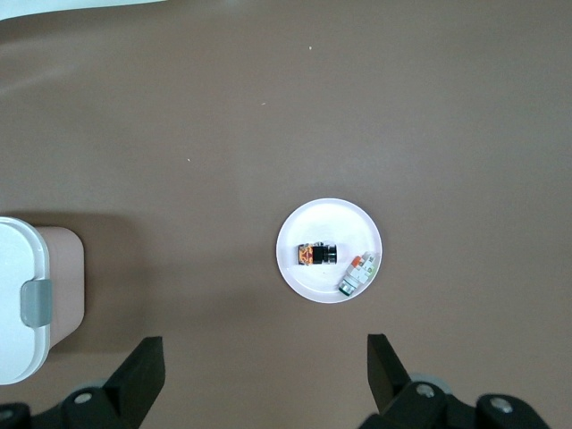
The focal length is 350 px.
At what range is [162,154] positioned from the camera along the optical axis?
0.62 metres

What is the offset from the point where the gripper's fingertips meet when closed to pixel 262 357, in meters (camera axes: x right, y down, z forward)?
(-0.036, 0.198, 0.466)

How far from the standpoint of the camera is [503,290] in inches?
24.27

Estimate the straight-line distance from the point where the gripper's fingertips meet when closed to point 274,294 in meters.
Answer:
0.47

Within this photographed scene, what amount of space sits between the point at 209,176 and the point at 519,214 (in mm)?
559

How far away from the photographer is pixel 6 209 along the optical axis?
2.076ft

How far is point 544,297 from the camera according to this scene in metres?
0.61

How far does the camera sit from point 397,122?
0.61 m

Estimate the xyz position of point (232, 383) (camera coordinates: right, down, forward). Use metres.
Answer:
(-0.101, 0.309, 0.632)

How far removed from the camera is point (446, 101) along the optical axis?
0.61 m

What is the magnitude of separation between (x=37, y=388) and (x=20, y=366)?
21.2 cm

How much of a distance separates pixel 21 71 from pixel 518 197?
0.93 metres

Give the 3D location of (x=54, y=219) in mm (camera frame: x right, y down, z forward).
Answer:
(-431, 6, 632)

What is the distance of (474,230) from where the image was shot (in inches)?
24.20

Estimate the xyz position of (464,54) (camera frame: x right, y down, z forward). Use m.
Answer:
(0.312, -0.287, 0.606)

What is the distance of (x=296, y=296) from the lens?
62.6 centimetres

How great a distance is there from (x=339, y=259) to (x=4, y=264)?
1.666ft

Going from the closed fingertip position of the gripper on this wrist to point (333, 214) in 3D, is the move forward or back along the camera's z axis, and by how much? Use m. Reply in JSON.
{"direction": "forward", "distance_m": 0.453}

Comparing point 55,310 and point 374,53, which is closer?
point 55,310

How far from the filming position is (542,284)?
614 millimetres

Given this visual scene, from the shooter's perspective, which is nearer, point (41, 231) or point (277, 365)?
point (41, 231)

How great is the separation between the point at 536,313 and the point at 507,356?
9.4 cm

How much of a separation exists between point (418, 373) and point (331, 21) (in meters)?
0.65

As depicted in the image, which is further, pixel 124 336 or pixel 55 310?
pixel 124 336

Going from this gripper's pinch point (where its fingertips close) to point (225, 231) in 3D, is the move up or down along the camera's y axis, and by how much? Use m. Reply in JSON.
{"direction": "up", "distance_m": 0.031}
